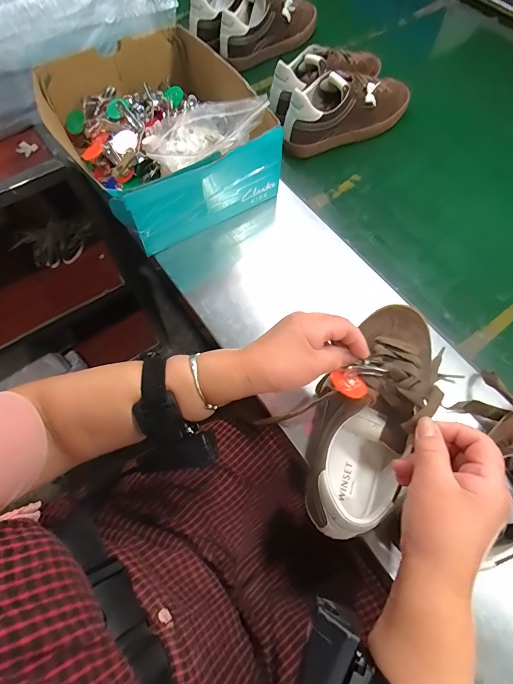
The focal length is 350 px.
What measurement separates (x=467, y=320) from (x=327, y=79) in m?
0.44

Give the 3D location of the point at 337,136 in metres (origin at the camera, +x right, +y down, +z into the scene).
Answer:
(0.140, -0.352, 0.608)

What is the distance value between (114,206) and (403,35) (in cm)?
82.9

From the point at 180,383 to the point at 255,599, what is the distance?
0.30 metres

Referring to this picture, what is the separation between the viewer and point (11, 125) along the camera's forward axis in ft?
1.90

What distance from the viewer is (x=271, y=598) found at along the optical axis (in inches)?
16.80

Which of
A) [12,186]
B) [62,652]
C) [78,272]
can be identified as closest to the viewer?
[62,652]

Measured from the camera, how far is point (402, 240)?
0.55 meters

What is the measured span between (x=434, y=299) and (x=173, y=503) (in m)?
0.44

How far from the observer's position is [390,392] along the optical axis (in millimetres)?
342

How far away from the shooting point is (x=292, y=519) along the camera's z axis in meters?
0.48

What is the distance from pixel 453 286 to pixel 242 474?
0.40 metres

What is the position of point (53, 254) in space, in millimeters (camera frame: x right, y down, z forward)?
(-492, -212, 859)

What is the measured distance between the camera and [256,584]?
17.22 inches

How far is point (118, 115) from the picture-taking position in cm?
52.1

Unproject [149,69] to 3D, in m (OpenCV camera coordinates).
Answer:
(-0.172, -0.441, 0.572)

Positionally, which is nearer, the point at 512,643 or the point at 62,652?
the point at 62,652

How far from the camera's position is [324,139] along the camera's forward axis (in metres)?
0.60

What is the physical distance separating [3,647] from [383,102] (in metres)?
0.78

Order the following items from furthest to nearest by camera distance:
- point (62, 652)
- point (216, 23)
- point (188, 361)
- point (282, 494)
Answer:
1. point (216, 23)
2. point (282, 494)
3. point (188, 361)
4. point (62, 652)

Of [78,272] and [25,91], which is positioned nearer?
[25,91]

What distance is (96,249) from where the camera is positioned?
0.87 metres

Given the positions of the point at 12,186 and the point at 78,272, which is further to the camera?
the point at 78,272
